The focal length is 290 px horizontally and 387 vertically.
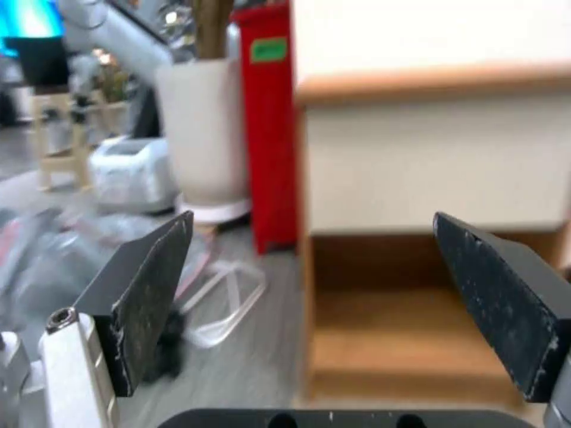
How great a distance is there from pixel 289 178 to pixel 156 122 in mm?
904

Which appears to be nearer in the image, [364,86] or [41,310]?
[364,86]

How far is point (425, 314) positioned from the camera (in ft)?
2.05

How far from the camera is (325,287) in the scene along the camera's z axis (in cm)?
72.2

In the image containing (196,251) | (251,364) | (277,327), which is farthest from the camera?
(196,251)

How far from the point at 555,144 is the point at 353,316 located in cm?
40.5

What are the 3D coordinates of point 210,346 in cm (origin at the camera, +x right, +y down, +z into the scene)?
(-18.0, 24.3, 70.0)

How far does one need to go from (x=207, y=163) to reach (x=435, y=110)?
0.83 m

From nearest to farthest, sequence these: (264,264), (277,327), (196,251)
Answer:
(277,327) → (196,251) → (264,264)

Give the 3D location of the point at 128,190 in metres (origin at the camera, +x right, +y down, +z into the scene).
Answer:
(-0.707, -0.074, 1.309)

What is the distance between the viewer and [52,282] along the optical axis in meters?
0.65

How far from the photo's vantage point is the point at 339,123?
0.40 meters

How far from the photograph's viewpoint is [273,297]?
32.65 inches

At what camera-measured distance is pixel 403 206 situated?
16.76 inches

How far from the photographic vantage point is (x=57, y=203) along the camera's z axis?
166.7 cm

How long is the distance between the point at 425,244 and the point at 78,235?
87.4 cm

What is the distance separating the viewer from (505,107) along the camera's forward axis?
0.37 meters

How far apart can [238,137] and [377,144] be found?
735mm

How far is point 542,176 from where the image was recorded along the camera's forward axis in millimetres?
391

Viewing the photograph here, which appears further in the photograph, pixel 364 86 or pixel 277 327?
pixel 277 327

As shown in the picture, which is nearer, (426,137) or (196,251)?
(426,137)

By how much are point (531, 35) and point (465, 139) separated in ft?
1.34

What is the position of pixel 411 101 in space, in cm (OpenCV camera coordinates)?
(16.4, -10.8, 37.9)
